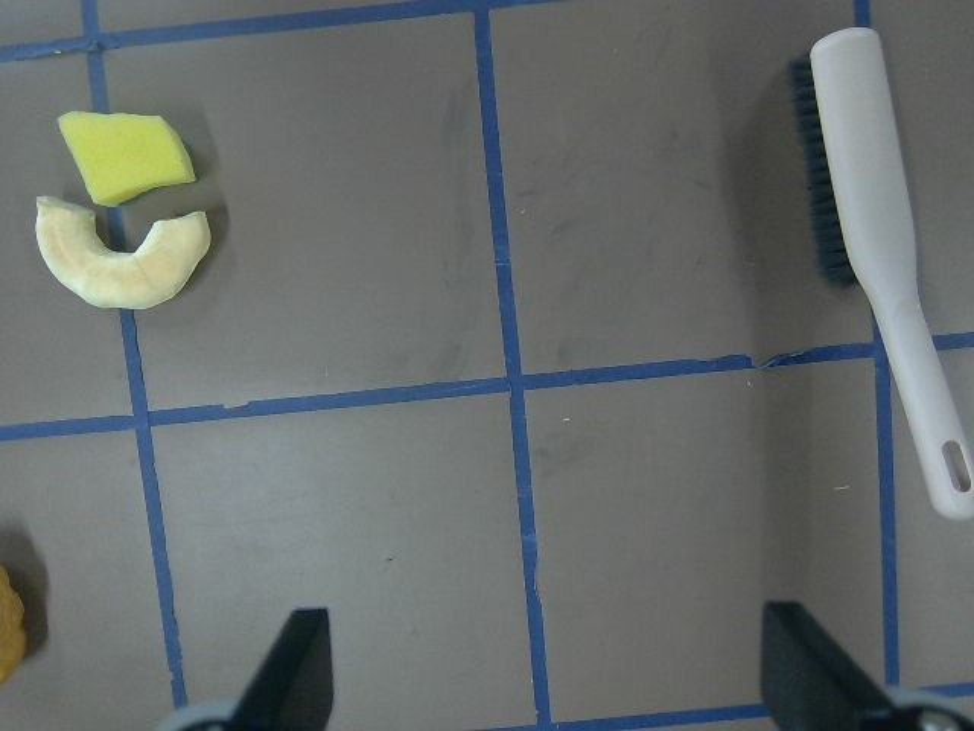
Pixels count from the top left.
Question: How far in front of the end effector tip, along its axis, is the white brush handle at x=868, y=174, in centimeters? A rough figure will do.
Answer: 24 cm ahead.

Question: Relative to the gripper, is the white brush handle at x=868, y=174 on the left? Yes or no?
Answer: No

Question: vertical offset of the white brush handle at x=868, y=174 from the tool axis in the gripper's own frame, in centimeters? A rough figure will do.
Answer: It's 14 cm up in the gripper's frame.

